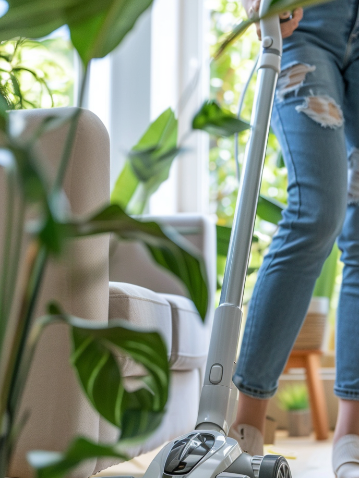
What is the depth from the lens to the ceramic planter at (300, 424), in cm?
246.7
